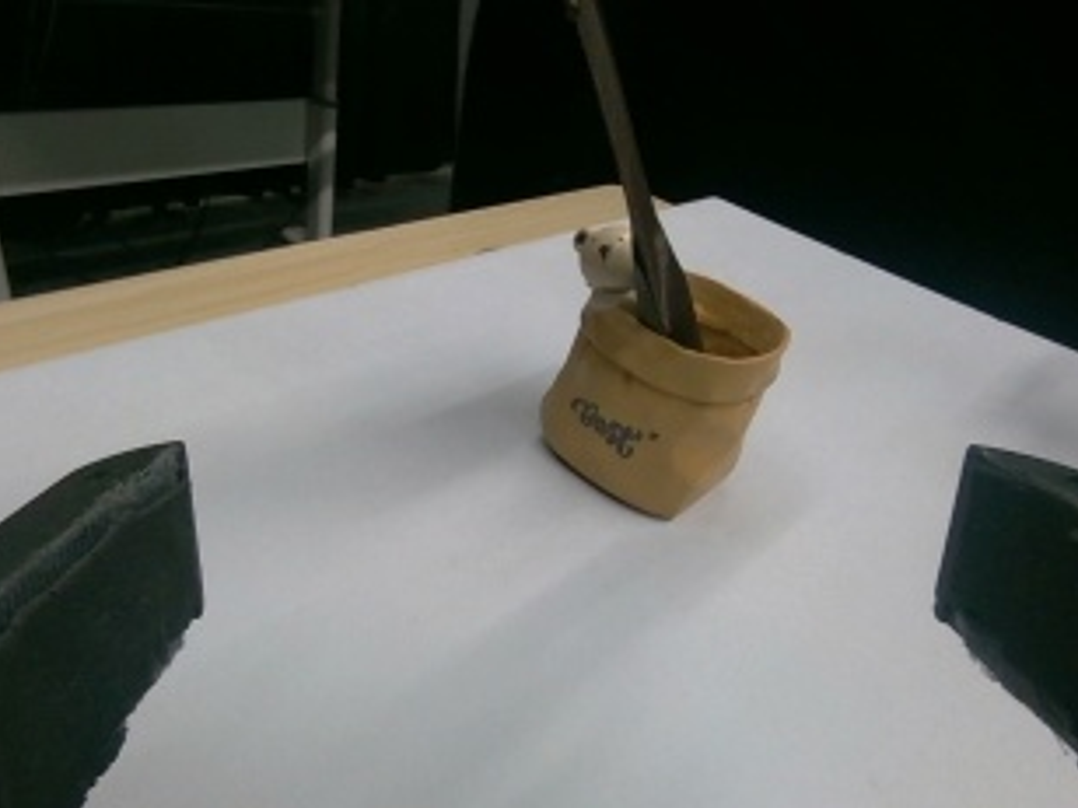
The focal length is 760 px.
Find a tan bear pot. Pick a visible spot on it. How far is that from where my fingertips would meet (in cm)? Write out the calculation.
Where the fingertips would meet: at (565, 470), depth ≈ 11.4 cm
Tan bear pot: at (645, 404), depth ≈ 28.1 cm
Forward = object depth - fingertip depth = 28.1 - 11.4 = 16.7 cm
Right of the fingertips ≈ 4.4 cm
Down from the fingertips ≈ -1.3 cm
Distance = √(forward² + right² + down²) = √(16.7² + 4.4² + (-1.3)²) = 17.3 cm
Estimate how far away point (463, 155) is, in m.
1.716
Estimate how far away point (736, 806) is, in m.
0.216
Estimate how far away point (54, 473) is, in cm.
27.2
